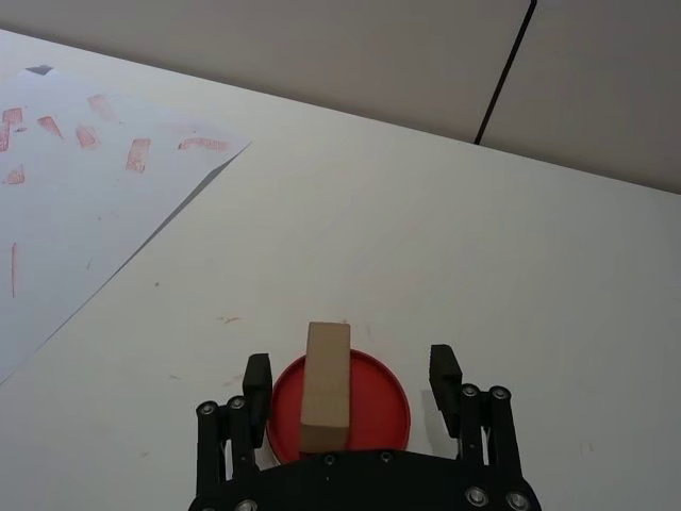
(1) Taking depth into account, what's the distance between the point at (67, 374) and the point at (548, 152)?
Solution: roughly 40.7 cm
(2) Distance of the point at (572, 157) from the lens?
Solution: roughly 38.5 cm
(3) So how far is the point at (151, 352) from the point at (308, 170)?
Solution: roughly 17.3 cm
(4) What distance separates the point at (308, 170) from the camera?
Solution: roughly 32.3 cm
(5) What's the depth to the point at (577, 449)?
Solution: roughly 21.7 cm
